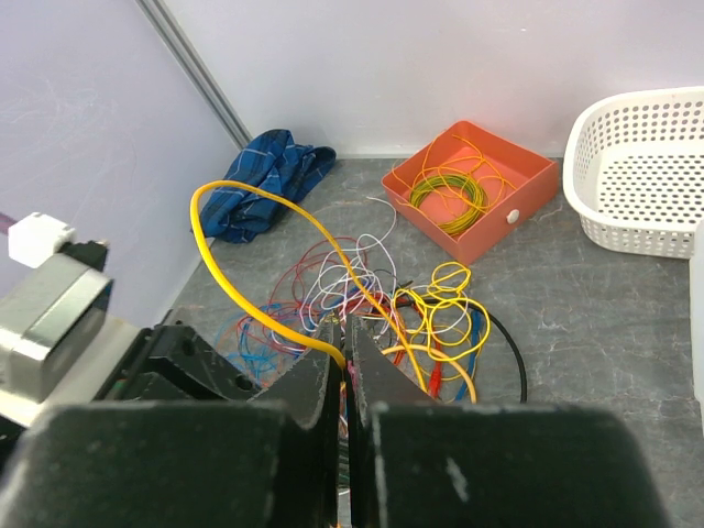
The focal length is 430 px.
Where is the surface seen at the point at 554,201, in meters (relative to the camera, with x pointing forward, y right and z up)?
(0.632, 0.303, 0.093)

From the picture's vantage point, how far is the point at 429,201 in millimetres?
716

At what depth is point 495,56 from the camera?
62.2cm

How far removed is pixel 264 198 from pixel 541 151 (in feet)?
1.602

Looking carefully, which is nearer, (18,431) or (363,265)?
(18,431)

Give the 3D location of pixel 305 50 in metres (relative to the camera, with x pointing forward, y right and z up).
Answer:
(0.734, -0.077, 0.369)

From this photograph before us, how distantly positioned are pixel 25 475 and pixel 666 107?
74.6cm

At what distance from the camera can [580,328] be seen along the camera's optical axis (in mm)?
515

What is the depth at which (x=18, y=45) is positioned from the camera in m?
0.611

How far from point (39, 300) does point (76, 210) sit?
2.165 feet

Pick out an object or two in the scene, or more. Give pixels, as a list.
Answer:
- yellow cable (196, 224)

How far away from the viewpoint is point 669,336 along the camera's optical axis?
47.6cm

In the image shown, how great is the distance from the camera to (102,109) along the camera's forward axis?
72.0cm

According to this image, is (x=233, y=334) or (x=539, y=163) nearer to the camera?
(x=539, y=163)

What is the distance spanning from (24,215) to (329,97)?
0.535 m

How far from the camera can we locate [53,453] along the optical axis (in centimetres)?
3.2

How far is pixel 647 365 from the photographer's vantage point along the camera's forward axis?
46.7 cm
